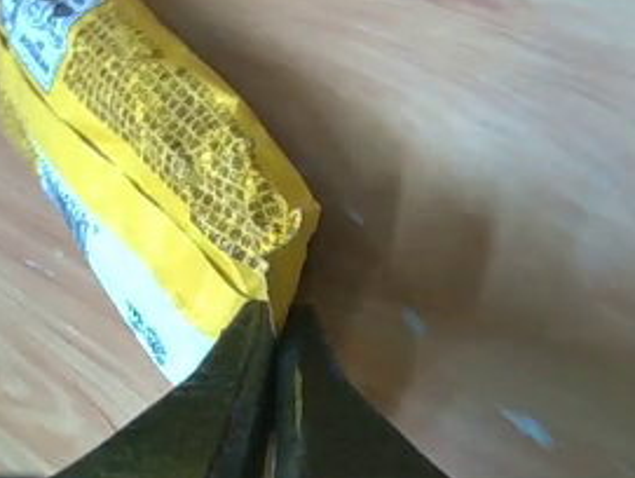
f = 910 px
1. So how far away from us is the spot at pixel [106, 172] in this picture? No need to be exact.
7 inches
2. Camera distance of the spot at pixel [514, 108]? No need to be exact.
5 inches
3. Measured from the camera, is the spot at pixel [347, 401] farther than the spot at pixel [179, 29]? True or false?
false
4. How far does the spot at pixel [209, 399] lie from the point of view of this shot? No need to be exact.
4 inches
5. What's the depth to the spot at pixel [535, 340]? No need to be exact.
5 inches
